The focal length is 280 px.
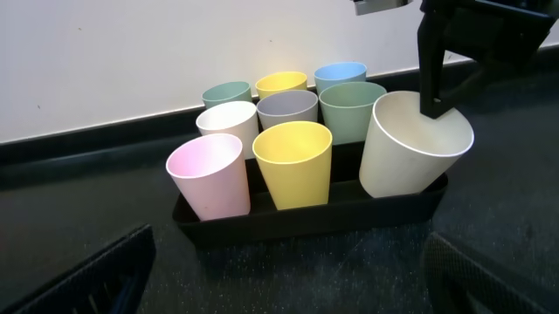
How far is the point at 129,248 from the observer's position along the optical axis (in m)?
0.090

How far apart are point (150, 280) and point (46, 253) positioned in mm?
153

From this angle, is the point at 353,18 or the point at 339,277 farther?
the point at 353,18

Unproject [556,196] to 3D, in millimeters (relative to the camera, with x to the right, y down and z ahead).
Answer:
(268, 37, 265)

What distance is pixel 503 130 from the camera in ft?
1.198

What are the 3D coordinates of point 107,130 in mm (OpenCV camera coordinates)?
(-286, -48, 487)

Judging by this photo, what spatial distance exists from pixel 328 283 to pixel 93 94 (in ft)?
1.516

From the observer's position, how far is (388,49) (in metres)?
0.447

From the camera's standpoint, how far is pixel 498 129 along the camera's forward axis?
1.204 feet

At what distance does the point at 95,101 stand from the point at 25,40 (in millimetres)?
120

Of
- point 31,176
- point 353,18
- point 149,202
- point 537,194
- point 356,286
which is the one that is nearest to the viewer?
point 356,286

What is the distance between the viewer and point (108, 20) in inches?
16.10

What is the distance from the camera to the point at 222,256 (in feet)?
0.905

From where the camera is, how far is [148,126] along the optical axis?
48.7 cm

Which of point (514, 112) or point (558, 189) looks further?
point (514, 112)

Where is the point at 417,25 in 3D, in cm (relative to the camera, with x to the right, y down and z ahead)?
(22.1, -20.3, 43.2)

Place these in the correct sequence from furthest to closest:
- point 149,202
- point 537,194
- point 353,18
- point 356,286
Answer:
point 353,18 > point 149,202 > point 537,194 > point 356,286

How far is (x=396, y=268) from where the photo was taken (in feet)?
0.767

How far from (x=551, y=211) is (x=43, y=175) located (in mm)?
680

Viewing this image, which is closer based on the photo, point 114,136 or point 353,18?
point 353,18

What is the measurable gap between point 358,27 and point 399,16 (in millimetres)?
63

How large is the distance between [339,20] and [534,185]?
0.319 m

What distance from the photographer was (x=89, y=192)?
1.355ft
